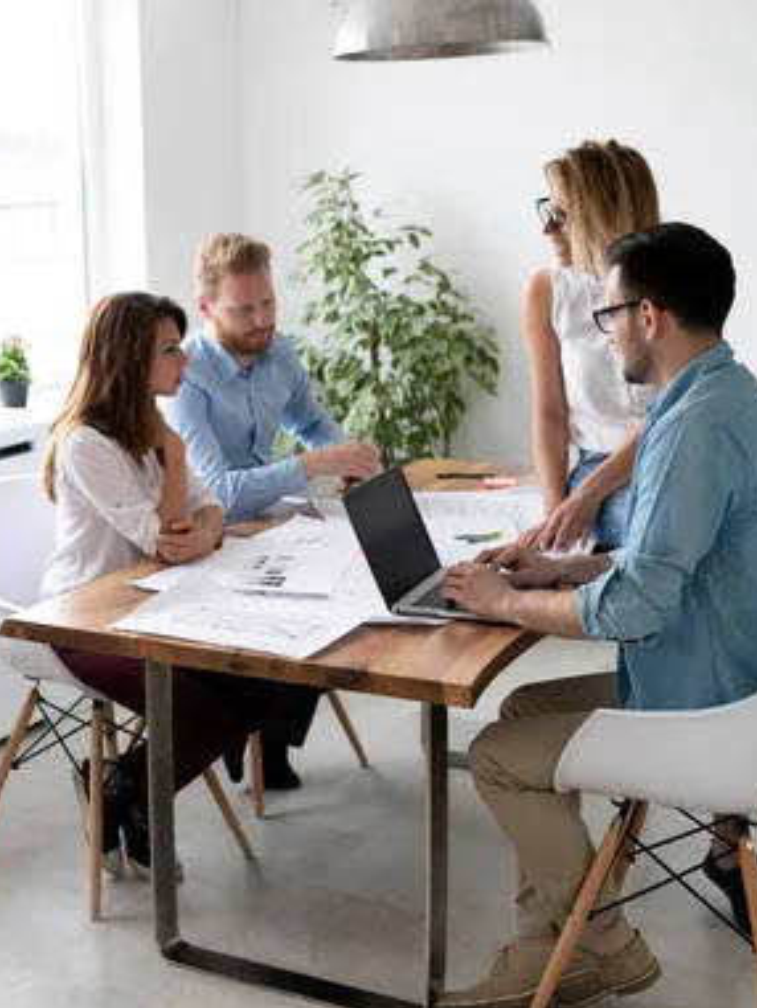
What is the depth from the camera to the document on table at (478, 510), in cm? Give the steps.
Edge pixels: (421, 513), (542, 509)
Actual size across the line of sight ≈ 27.9 cm
Size in the image = √((542 - 421)² + (513 - 509)²) = 121 px
Focal length ≈ 1690 px
Depth = focal length · actual size / size in the image = 1690 · 27.9 / 121 = 389.7 cm
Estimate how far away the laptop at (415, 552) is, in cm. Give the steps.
Edge pixels: (384, 470), (453, 619)
Actual size across the line of sight ≈ 30.7 cm
Size in the image = √((453 - 384)² + (619 - 470)²) = 164 px
Depth = focal length · actual size / size in the image = 1690 · 30.7 / 164 = 316.4 cm
